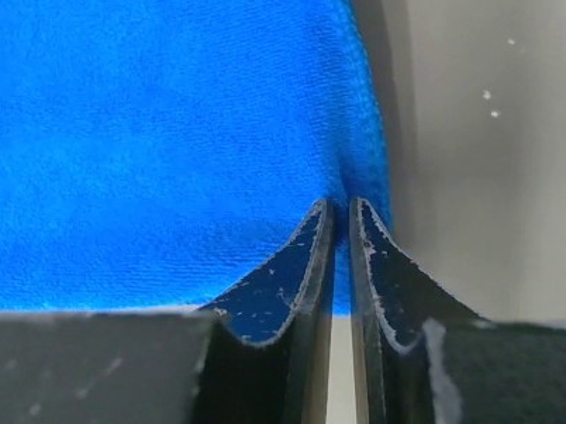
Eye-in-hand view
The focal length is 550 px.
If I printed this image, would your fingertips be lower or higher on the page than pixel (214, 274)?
higher
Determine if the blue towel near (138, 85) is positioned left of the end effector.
yes
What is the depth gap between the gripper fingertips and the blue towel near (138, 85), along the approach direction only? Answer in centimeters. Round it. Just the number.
4
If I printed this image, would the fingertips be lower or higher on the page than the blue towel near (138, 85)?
lower
